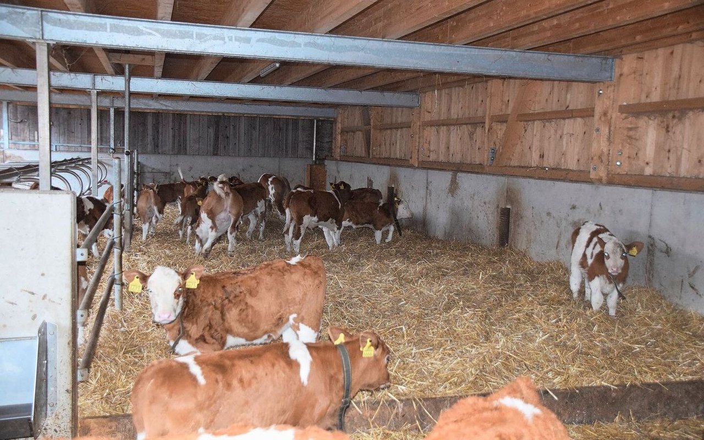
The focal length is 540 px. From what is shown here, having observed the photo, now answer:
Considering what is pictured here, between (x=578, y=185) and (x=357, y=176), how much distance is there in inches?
390

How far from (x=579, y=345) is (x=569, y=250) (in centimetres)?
313

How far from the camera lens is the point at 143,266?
8.91 m

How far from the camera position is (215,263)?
926cm

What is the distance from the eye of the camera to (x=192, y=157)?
2173 centimetres

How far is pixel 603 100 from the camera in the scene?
8023 mm

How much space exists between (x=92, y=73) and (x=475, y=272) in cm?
735

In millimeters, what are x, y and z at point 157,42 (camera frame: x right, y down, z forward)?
(-1814, -1650, 5047)

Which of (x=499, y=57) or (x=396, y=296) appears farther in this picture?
(x=396, y=296)

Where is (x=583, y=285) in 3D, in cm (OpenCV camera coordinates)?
(336, 95, 786)

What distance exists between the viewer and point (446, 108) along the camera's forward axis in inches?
490

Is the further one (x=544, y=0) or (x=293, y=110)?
(x=293, y=110)

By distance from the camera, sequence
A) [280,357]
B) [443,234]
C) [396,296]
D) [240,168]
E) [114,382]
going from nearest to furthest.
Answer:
[280,357], [114,382], [396,296], [443,234], [240,168]

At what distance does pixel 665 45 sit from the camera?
7070mm

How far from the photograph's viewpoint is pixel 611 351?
566 cm

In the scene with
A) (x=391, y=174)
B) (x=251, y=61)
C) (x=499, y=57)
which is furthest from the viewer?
(x=391, y=174)

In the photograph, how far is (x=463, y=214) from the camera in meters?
11.5

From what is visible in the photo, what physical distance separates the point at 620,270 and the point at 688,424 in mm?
2351

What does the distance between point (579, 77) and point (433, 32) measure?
1.98 m

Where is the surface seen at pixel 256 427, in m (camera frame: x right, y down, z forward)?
(-0.33, 0.72, 1.89)

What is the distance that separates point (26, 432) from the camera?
2.82 metres

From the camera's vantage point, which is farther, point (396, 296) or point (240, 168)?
point (240, 168)

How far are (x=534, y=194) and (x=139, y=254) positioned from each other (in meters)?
7.13
